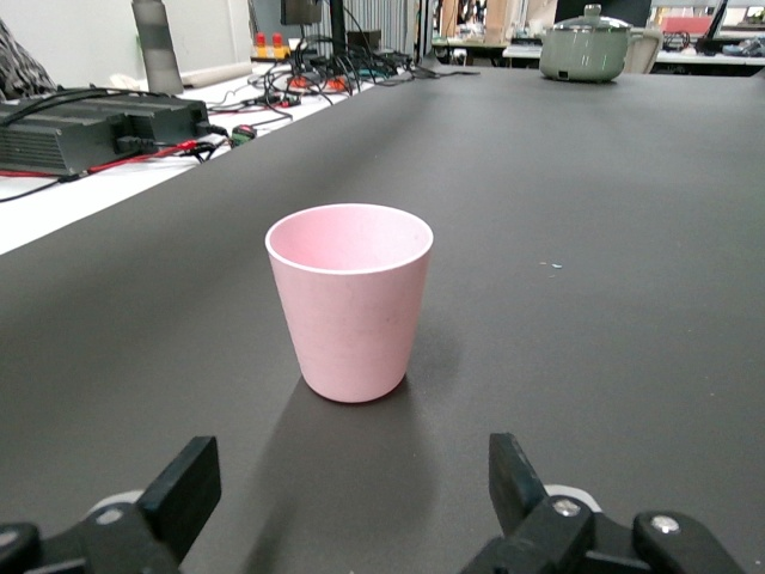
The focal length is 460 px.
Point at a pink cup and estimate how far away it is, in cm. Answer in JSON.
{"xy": [365, 323], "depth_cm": 20.0}
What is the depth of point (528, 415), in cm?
22.9
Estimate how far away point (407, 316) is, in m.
0.213
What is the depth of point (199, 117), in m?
0.696
